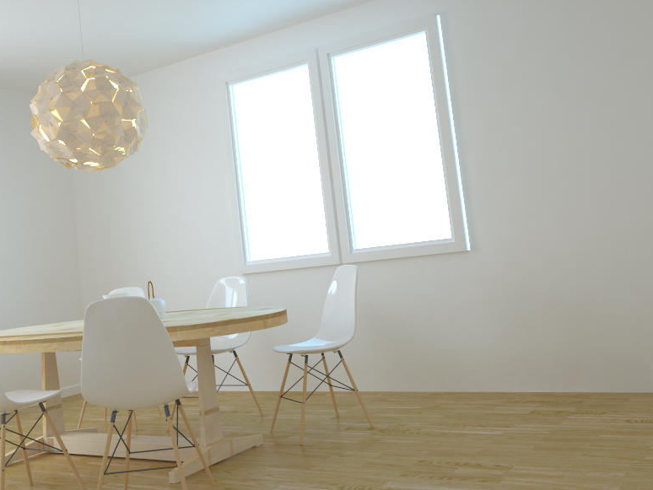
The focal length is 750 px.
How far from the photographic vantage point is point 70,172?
6860mm

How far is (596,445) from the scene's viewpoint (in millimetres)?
3422

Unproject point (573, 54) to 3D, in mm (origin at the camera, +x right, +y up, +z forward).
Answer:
(1486, 1146, 4428)

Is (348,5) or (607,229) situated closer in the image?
(607,229)

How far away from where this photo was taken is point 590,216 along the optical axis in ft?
14.6

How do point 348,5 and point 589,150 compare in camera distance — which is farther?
point 348,5

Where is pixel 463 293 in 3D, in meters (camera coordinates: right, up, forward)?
(0.89, -0.31, 4.89)

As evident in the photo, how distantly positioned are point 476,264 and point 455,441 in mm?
1399

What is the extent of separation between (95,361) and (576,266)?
2.84 meters

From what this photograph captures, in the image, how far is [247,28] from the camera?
5421 mm

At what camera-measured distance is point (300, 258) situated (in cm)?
552

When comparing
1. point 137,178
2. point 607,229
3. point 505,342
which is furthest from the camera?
point 137,178

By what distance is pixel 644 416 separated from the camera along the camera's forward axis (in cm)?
383

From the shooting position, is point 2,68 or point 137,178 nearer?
point 2,68

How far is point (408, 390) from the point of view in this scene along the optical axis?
16.9 ft

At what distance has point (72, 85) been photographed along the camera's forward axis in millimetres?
3934

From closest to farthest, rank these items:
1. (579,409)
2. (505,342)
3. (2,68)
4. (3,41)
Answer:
(579,409)
(505,342)
(3,41)
(2,68)

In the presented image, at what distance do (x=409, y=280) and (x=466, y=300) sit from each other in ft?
1.37

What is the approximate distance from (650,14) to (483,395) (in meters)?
2.48

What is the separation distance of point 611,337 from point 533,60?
1.72 m

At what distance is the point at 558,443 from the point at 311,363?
2.34 metres

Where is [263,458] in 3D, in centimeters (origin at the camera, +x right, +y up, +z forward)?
(-32, -106, 384)

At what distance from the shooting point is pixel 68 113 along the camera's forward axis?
389 cm
